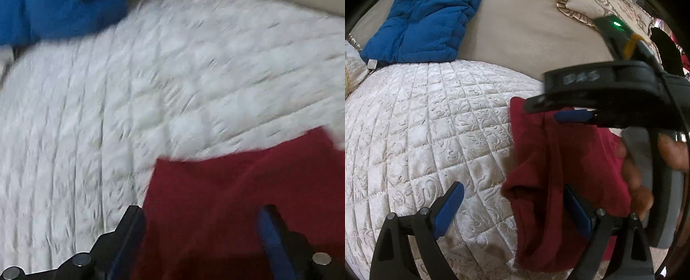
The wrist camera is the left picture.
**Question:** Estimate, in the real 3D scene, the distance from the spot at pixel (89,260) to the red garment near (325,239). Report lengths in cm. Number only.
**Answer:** 10.1

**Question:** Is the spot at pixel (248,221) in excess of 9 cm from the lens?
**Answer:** yes

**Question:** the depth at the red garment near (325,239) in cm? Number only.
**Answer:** 9.6

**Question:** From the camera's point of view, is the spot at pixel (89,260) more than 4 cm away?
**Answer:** yes

